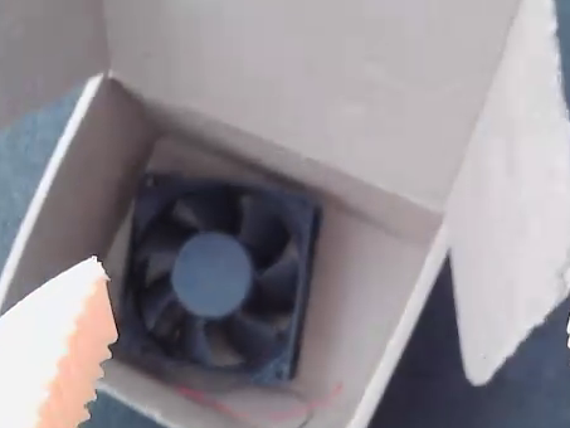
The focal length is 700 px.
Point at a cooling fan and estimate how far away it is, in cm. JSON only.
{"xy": [218, 277], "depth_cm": 32.5}
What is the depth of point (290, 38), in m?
0.24
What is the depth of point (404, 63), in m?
0.23
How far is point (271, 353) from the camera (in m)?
0.33
